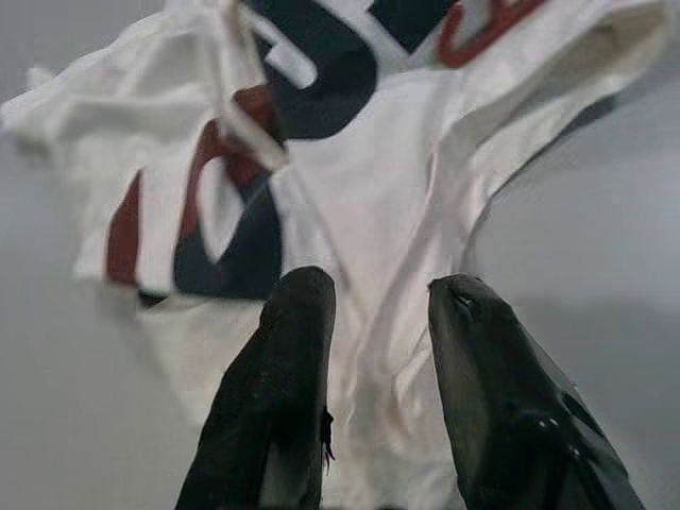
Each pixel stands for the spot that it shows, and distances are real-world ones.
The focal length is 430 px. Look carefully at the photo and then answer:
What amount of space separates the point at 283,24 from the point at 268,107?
43 mm

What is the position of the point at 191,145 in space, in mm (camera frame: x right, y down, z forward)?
(-80, -59, 225)

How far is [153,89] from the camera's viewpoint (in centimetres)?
23.9

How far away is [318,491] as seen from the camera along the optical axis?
75mm

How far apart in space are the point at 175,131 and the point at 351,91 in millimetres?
103

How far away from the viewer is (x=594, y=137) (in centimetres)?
18.3

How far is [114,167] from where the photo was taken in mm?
251

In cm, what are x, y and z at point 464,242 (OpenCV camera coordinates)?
(5.0, -0.6, 18.1)

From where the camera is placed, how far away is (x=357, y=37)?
19.3 centimetres

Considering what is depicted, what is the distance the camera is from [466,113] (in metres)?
0.182

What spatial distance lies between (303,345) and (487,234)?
0.451 feet

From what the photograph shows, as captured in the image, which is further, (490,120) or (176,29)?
(176,29)

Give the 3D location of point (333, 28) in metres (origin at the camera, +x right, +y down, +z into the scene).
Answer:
(-0.005, -0.105, 0.196)

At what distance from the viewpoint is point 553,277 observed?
0.178 m

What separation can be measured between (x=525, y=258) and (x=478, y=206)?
1.16 inches

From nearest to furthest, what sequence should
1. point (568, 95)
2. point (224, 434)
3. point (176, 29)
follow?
point (224, 434) < point (568, 95) < point (176, 29)

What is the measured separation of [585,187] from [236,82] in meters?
0.171

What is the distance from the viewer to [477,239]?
0.187 metres

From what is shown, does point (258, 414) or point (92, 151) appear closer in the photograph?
point (258, 414)

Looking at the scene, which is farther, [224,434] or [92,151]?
[92,151]

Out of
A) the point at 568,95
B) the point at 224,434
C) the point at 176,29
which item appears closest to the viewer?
the point at 224,434

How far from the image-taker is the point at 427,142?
0.182 meters
